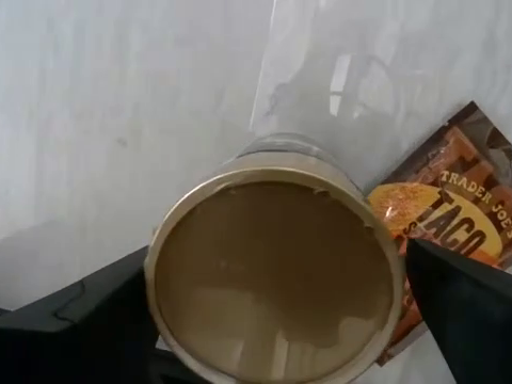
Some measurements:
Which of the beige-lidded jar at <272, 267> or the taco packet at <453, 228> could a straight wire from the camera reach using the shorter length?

the beige-lidded jar

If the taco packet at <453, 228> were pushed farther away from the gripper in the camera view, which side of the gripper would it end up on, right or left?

right

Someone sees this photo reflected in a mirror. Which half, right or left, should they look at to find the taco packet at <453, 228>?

left

